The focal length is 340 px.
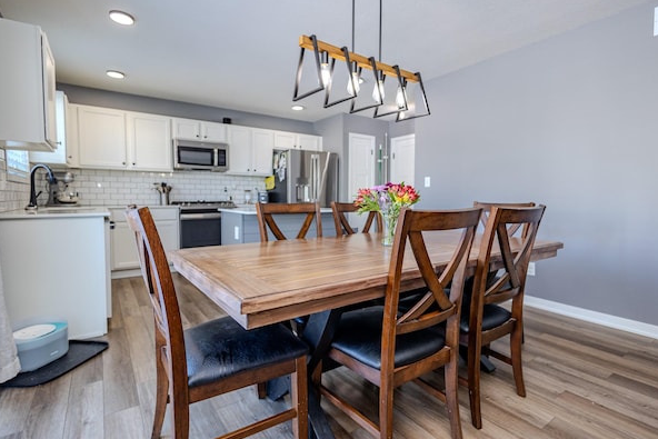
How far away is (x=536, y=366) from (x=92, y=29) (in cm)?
405

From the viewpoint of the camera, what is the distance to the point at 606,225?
267 cm

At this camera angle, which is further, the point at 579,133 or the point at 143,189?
the point at 143,189

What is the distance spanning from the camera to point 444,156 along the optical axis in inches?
152

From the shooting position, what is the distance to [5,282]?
2095 millimetres

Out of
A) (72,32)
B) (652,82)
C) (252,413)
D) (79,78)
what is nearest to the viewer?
(252,413)

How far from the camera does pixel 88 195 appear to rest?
4.36 m

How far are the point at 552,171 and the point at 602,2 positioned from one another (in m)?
1.27

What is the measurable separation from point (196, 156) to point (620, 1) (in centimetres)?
461

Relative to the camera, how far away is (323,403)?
1705 millimetres

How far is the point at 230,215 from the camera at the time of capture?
375cm

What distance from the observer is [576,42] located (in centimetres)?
276

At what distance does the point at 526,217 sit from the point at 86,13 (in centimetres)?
324

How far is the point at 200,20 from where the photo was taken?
263 cm

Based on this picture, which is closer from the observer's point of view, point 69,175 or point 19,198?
point 19,198

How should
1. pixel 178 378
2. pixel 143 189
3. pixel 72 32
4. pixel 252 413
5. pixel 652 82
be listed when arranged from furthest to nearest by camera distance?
1. pixel 143 189
2. pixel 72 32
3. pixel 652 82
4. pixel 252 413
5. pixel 178 378

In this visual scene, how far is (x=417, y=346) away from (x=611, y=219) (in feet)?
7.76

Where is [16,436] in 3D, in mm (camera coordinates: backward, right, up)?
(-1442, -1288, -893)

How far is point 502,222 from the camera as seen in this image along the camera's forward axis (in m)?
1.37

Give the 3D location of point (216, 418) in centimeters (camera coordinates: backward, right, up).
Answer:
(-158, -51, -91)

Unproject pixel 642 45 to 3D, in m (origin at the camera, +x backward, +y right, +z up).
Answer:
(-2.44, 2.30, 1.28)

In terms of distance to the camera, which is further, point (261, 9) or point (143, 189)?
point (143, 189)

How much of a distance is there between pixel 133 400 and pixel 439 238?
6.19 feet
